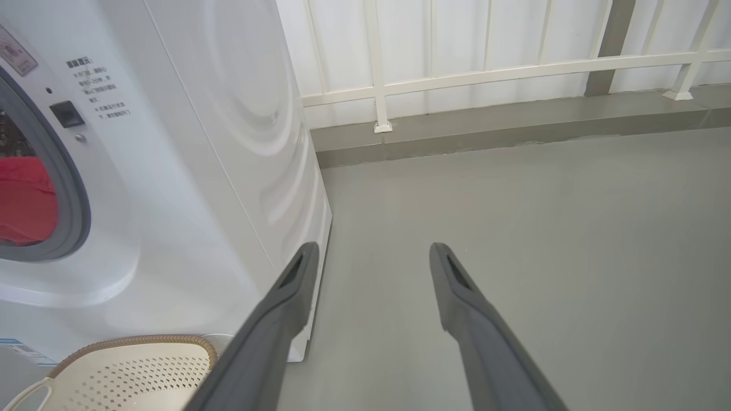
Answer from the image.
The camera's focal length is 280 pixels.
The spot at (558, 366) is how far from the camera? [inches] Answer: 16.0
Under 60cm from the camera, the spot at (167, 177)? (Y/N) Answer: Y
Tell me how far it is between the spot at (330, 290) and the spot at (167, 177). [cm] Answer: 41.6
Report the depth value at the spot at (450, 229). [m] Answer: 0.673
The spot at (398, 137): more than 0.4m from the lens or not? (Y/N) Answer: Y
